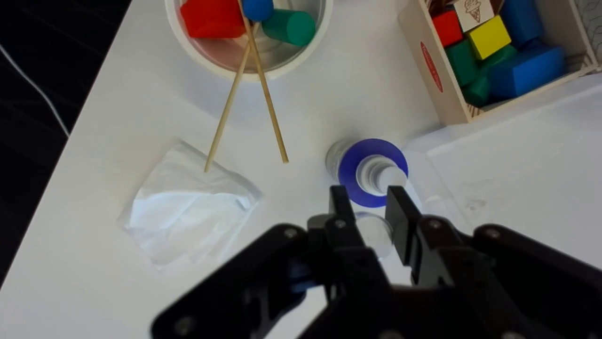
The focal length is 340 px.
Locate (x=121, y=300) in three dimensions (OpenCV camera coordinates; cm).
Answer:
(-21.2, 15.0, 40.1)

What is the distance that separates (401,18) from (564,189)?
265mm

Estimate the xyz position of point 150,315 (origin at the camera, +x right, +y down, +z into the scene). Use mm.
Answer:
(-179, 169, 404)

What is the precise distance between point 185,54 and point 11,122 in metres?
1.031

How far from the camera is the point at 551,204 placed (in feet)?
1.289

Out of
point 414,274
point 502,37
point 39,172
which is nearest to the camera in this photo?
point 414,274

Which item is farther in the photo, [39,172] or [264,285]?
[39,172]

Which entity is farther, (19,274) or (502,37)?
(19,274)

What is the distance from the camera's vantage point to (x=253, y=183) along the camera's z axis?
0.391 m

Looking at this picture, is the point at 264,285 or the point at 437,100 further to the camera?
the point at 437,100

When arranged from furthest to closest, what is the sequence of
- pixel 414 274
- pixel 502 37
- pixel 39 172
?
pixel 39 172 > pixel 502 37 > pixel 414 274

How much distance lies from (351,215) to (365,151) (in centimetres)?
12.3

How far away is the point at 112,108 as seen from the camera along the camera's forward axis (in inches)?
15.00

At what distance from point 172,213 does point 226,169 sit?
0.246 ft

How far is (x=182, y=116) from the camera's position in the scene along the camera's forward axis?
38.3 cm

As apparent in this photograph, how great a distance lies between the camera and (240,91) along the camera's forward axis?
0.382 m

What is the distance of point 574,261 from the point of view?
0.344ft

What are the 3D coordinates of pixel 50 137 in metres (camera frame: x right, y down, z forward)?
(-0.784, -0.102, 1.071)

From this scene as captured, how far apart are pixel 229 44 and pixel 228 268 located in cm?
31.2

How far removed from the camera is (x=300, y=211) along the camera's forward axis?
0.395 m

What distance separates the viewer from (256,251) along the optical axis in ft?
0.359

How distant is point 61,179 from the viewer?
0.386m

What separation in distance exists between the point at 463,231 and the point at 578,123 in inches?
7.86
